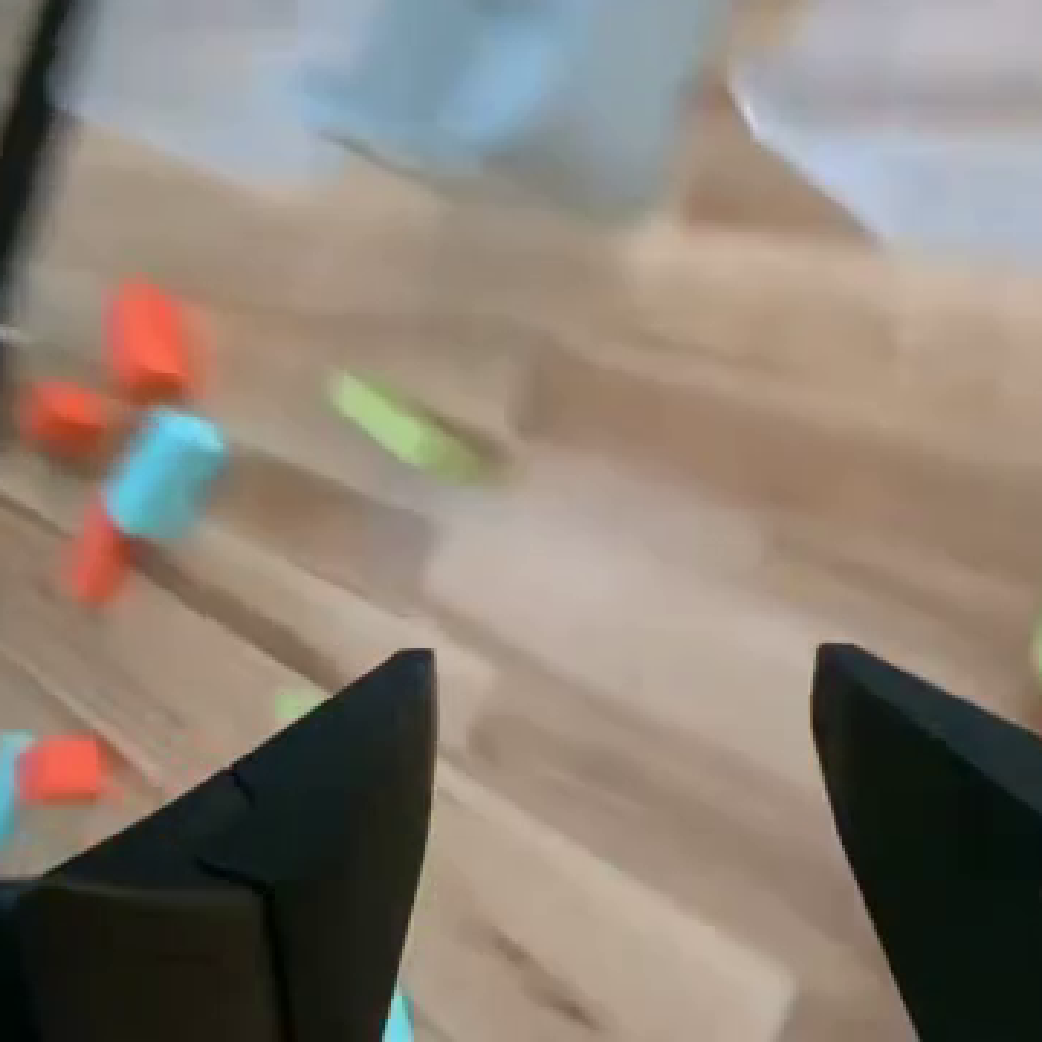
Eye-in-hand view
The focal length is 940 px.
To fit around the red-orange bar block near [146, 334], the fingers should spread 4.1 centimetres.
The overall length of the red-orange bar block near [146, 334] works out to 6.7 centimetres.
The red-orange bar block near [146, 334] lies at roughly 50.0 centimetres from the camera.
